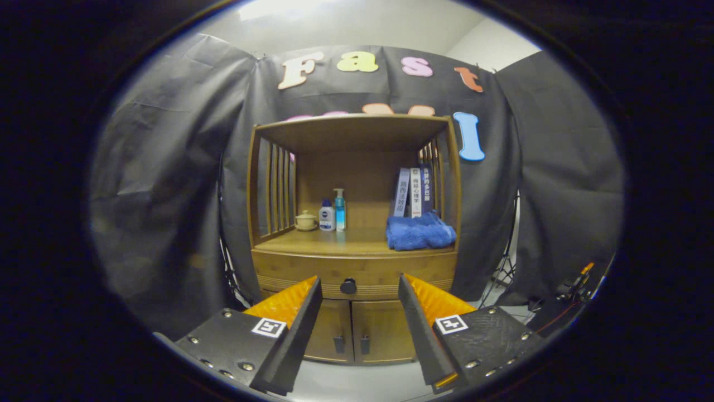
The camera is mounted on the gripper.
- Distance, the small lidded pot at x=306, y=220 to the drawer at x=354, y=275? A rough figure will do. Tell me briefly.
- Around 360 mm.
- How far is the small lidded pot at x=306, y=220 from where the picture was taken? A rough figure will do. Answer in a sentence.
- Its depth is about 685 mm.
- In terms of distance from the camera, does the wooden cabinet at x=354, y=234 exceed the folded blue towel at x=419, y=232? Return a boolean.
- true
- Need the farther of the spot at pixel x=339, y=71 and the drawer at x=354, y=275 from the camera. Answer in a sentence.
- The spot at pixel x=339, y=71 is deeper.
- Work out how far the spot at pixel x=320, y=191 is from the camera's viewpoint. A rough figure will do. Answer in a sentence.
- I'd estimate 787 mm.
